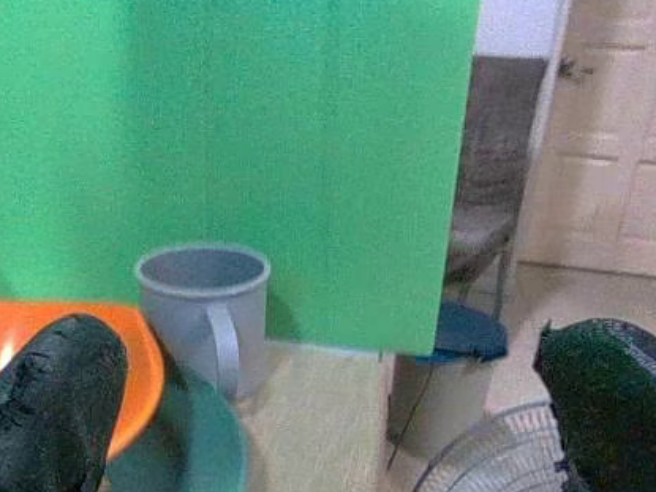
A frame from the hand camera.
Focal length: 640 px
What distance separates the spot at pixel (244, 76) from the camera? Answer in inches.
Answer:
16.7 inches.
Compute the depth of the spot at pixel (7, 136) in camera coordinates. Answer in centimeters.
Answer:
Maybe 46.2 centimeters.
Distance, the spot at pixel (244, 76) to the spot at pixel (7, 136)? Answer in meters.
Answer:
Roughly 0.185 meters in a straight line.
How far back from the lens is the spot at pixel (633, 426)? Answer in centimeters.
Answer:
It's roughly 7.8 centimeters from the lens.
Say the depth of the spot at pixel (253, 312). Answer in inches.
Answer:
About 14.7 inches.
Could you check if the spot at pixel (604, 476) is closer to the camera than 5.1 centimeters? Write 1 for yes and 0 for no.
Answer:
0
